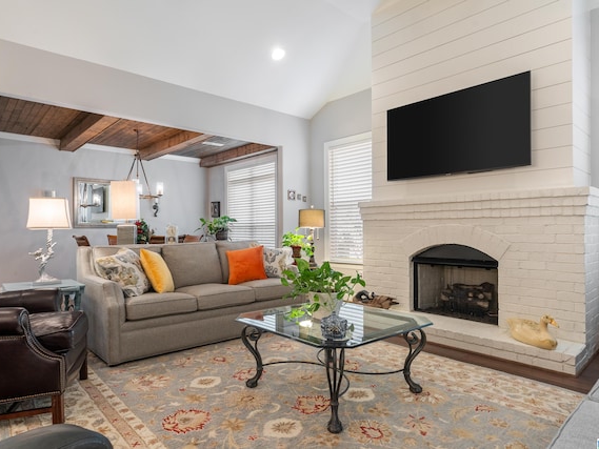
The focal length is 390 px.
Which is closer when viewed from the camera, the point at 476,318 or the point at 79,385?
the point at 79,385

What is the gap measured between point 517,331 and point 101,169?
7348 millimetres

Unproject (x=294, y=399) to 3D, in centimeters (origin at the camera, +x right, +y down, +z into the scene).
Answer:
(-3, 109, 245)

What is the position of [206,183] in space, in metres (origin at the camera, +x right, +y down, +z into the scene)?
(-2.22, -0.98, 9.28)

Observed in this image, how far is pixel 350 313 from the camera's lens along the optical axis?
2.89 m

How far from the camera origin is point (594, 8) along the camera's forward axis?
146 inches

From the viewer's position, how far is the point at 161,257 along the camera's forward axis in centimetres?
382

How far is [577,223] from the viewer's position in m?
3.20

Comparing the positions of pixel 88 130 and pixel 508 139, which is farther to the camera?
pixel 88 130

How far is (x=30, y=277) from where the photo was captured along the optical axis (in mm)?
6648

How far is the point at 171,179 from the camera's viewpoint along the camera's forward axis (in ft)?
28.3

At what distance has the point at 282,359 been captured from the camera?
3.22 metres

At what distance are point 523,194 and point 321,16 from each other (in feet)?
10.2

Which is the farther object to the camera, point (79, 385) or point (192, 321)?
point (192, 321)

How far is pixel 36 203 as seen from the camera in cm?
332

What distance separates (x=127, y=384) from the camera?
106 inches

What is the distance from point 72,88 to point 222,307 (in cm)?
286

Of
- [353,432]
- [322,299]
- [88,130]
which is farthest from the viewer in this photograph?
[88,130]

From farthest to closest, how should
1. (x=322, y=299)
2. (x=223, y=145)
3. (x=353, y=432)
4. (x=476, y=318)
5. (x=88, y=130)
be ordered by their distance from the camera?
(x=223, y=145)
(x=88, y=130)
(x=476, y=318)
(x=322, y=299)
(x=353, y=432)

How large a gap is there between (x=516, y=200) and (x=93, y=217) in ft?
23.2

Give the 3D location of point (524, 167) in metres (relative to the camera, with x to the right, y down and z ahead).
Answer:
(2.00, -0.51, 3.55)

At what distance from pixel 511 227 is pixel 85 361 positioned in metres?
3.65

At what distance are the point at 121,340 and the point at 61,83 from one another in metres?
2.83
